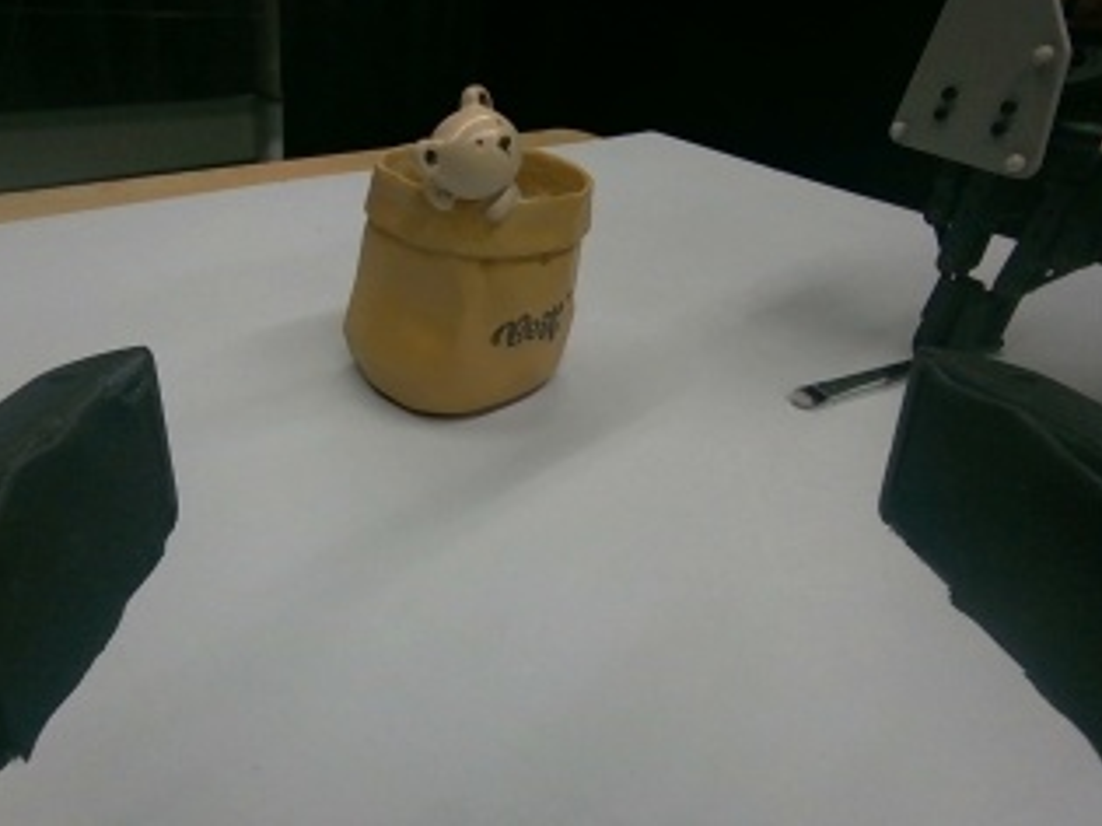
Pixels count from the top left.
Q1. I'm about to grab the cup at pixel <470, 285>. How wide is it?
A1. Roughly 73 mm

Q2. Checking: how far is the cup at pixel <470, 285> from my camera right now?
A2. Roughly 243 mm

